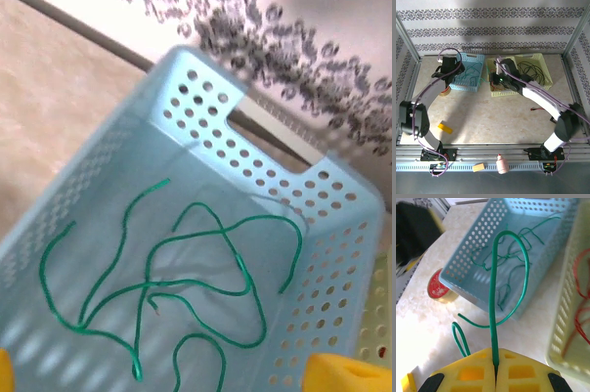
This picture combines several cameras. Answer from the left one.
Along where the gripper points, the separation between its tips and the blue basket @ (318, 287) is 0.186m.
